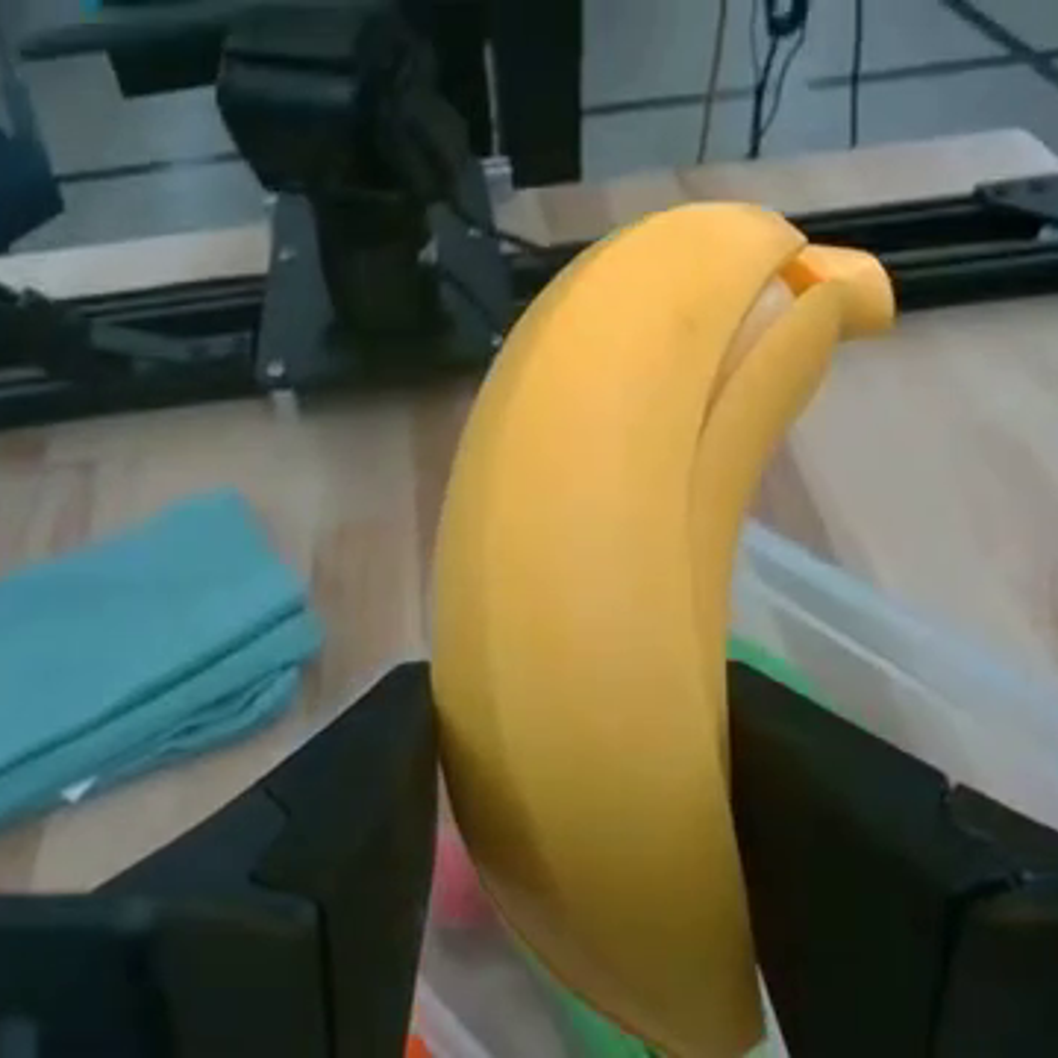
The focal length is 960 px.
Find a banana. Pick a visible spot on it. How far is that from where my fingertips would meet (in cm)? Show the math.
Where the fingertips would meet: pixel (577, 697), depth ≈ 10.9 cm
Banana: pixel (650, 380), depth ≈ 9.3 cm
Forward = object depth − fingertip depth = 9.3 − 10.9 = -1.6 cm
Right of the fingertips ≈ 0.6 cm
Down from the fingertips ≈ -3.4 cm
Distance = √(forward² + right² + down²) = √((-1.6)² + 0.6² + (-3.4)²) = 3.8 cm
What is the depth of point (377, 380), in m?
0.457
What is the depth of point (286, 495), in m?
0.425
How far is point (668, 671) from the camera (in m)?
0.087
